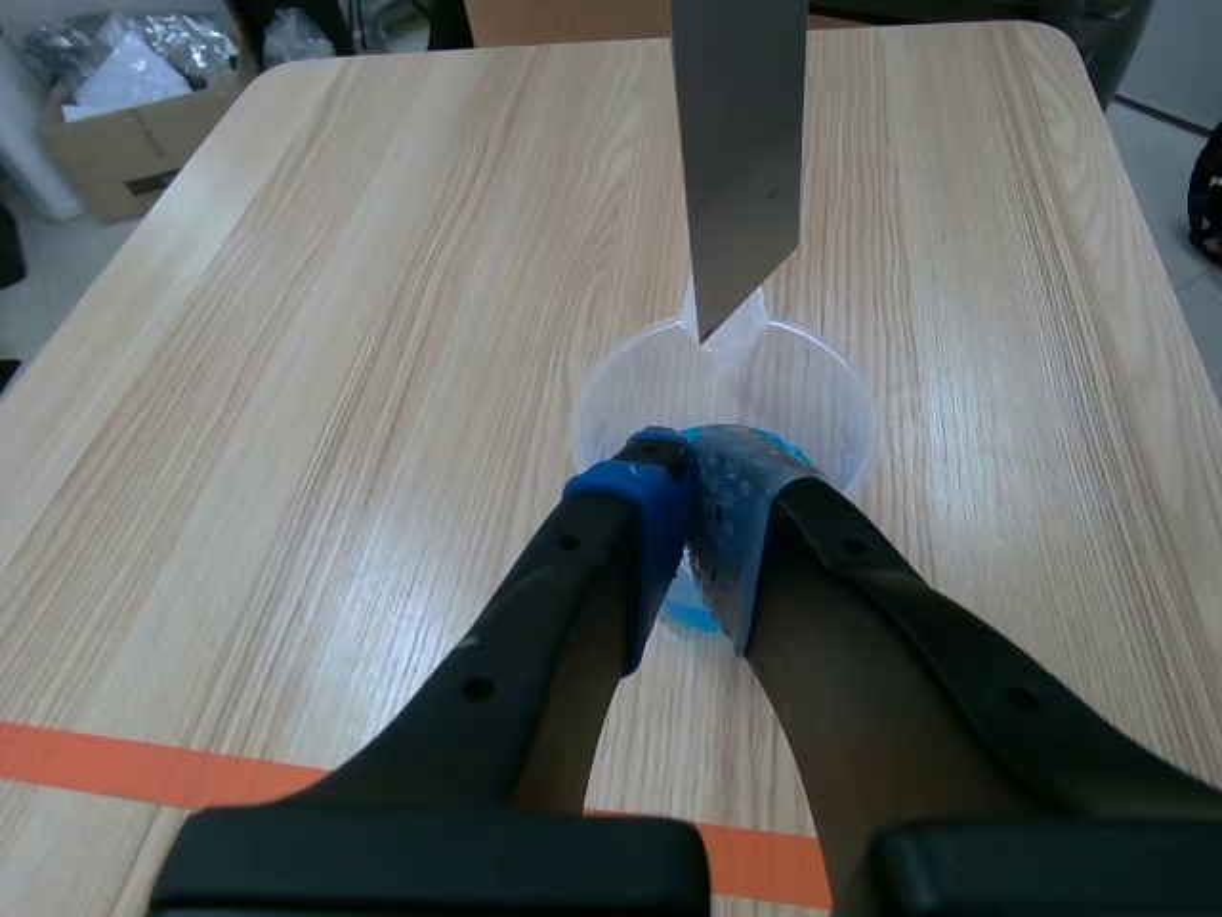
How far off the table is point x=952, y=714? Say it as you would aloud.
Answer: Twenty centimetres.
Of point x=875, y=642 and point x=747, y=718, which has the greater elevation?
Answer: Point x=875, y=642.
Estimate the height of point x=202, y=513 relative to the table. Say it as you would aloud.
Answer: Zero centimetres.
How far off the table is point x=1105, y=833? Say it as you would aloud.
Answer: Twenty-two centimetres.
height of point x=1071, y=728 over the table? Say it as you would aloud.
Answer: Twenty centimetres.
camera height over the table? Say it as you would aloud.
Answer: Twenty-seven centimetres.
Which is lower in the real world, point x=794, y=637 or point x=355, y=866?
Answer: Point x=794, y=637.
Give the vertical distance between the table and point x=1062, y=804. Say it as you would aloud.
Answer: Twenty-one centimetres.
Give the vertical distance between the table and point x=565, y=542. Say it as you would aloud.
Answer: Nineteen centimetres.
